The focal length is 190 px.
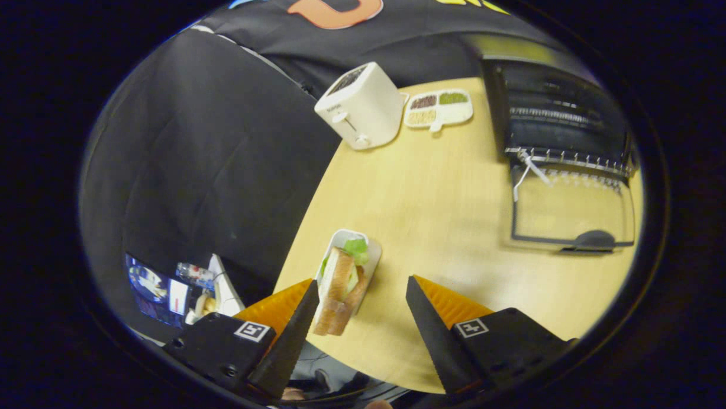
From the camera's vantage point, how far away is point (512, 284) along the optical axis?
16.0 cm

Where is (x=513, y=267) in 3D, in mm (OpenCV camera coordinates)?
(191, 91, 171)

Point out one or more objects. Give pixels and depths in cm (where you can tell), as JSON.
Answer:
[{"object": "small white tray", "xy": [374, 250], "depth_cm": 27.7}, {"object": "sandwich", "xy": [341, 287]}, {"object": "table", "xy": [429, 191], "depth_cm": 29.7}, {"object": "divided snack dish", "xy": [439, 108], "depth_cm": 37.1}, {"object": "white toaster", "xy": [360, 105], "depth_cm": 29.5}, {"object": "toaster oven", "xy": [558, 114]}]

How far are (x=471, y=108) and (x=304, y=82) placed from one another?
24.91 inches

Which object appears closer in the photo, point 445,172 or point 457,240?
point 457,240

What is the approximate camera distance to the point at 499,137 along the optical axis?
0.699ft

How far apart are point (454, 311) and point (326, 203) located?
0.362 m

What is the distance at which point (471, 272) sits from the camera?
0.661ft

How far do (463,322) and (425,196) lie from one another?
250 millimetres

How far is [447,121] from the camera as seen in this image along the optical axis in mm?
338

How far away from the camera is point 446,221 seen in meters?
0.257

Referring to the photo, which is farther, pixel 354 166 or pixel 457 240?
pixel 354 166

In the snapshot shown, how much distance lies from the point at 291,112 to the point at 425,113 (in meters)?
0.560

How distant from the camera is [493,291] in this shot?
6.69 inches

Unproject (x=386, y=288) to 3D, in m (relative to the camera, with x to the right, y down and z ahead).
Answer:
(0.034, 0.141, 0.251)

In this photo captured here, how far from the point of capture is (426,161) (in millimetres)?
329

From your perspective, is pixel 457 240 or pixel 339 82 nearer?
pixel 457 240

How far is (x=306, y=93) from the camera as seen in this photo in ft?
2.152
